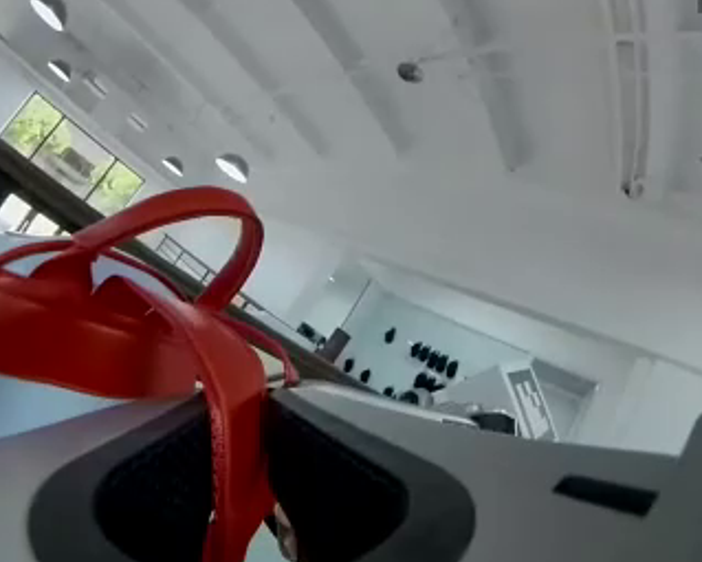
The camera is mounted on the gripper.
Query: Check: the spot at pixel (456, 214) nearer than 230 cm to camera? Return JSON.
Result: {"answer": false}
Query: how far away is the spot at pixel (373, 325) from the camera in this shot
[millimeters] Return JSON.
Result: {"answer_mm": 6166}
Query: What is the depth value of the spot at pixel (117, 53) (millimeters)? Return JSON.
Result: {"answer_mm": 4531}
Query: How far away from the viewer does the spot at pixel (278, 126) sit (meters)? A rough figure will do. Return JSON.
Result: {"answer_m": 5.37}
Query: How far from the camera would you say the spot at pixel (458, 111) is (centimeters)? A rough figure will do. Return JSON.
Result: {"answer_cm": 342}
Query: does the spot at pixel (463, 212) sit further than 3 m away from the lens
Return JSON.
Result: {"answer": true}
